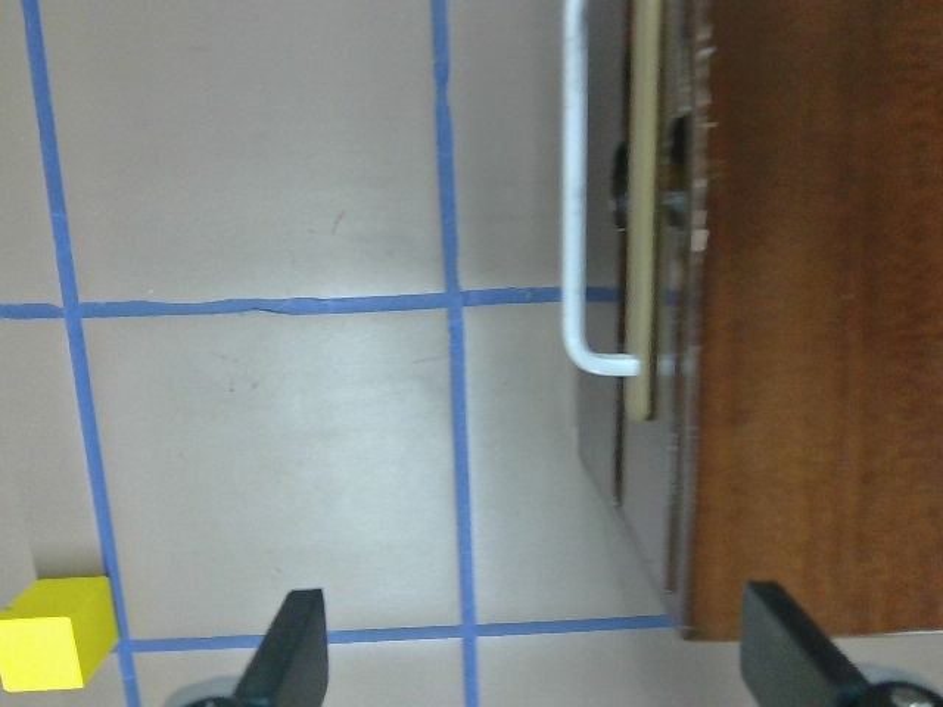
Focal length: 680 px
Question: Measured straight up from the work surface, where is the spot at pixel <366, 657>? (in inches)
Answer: It's 0.0 in up.

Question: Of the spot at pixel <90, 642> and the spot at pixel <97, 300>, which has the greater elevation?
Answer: It's the spot at pixel <90, 642>.

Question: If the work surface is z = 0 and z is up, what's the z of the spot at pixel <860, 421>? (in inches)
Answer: It's 8.4 in up.

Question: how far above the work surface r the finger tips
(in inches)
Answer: The drop is 11.7 in.

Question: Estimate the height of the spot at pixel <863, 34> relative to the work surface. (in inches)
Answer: Its height is 8.4 in.

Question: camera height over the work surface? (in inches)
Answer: The camera is at 17.4 in.

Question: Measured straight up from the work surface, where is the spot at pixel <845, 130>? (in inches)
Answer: It's 8.4 in up.

